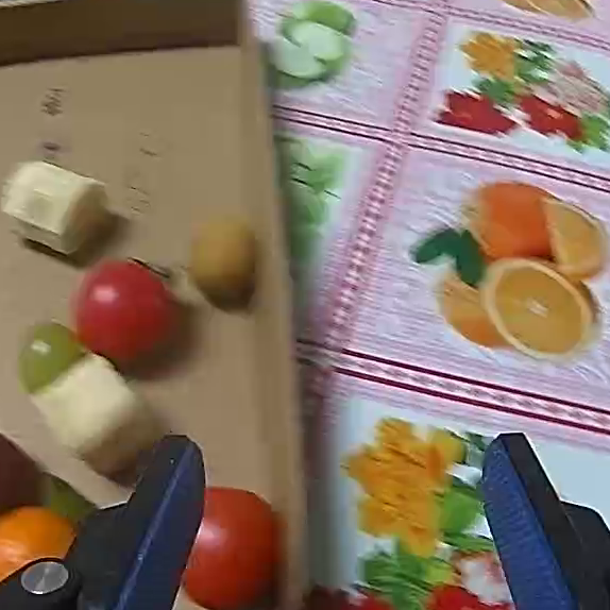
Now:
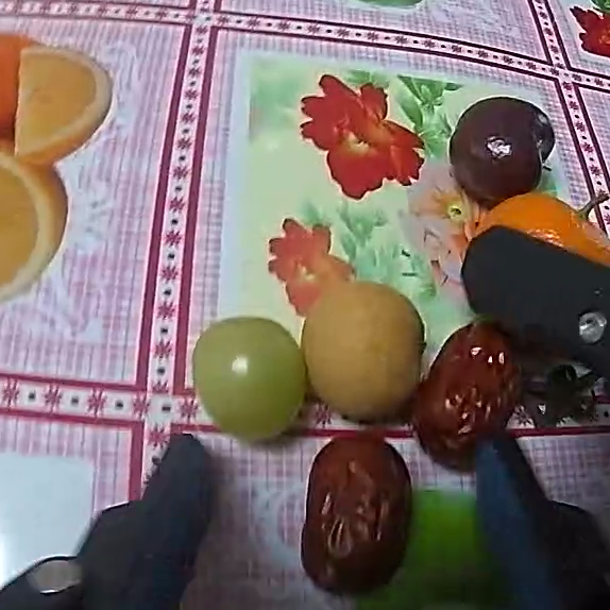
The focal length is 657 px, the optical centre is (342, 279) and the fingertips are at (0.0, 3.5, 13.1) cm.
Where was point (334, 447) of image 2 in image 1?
out of view
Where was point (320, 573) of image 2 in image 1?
out of view
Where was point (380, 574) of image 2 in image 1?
out of view
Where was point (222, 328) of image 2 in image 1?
out of view
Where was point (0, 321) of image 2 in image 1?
[568, 373]
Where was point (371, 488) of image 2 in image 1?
out of view
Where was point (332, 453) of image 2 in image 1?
out of view
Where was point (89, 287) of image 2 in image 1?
out of view
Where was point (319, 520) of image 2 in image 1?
out of view
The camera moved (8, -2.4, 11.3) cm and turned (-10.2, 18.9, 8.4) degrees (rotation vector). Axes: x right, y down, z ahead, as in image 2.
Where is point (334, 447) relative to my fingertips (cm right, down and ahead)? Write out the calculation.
Match in image 1: out of view, so can't triangulate
Estimated depth ≈ 12.1 cm
Right of the camera = (x − centre x) × depth / focal length = (334 − 342) × 12.1 / 657 = -0.1 cm
Down from the camera = (y − centre y) × depth / focal length = (447 − 279) × 12.1 / 657 = 3.1 cm
Offset = (right, down, depth) − fingertips = (-0.1, 3.1, 12.1) − (0.0, 3.5, 13.1) = (-0.1, -0.4, -1.0) cm
Between the fingers? yes
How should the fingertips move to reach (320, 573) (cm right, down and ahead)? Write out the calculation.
Match in image 1: out of view, so can't triangulate
Estimated depth ≈ 11.2 cm
Right of the camera ≈ -0.4 cm
Down from the camera ≈ 5.4 cm
Offset = (right, down, depth) − fingertips = (-0.4, 5.4, 11.2) − (0.0, 3.5, 13.1) = (-0.4, 1.9, -1.9) cm
Between the fingers? maybe
